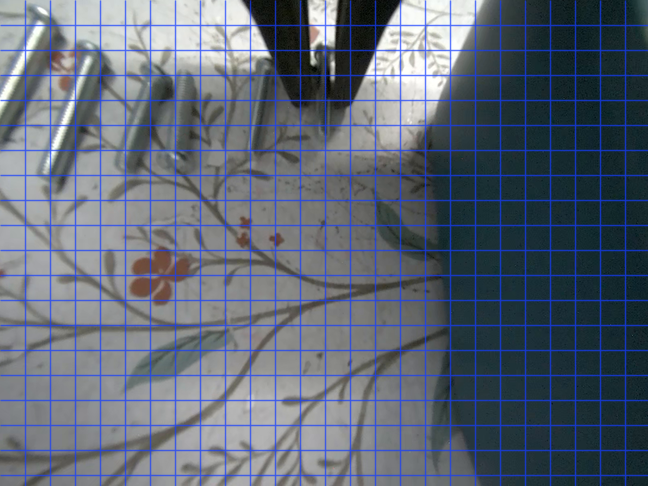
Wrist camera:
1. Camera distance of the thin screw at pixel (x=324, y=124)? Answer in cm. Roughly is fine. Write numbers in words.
nine centimetres
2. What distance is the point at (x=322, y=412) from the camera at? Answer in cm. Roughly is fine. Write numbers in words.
seven centimetres
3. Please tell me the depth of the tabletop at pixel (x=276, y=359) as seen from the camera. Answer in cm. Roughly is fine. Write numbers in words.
eight centimetres
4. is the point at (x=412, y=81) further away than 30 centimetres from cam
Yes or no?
no
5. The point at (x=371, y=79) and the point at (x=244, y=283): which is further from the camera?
the point at (x=371, y=79)
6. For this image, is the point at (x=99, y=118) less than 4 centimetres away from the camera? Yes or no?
no
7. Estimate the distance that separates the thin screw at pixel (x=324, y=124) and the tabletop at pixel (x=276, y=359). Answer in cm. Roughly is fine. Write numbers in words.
seven centimetres
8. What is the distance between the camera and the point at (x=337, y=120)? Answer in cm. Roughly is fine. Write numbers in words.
ten centimetres
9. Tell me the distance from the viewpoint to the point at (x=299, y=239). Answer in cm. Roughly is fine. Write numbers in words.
eight centimetres
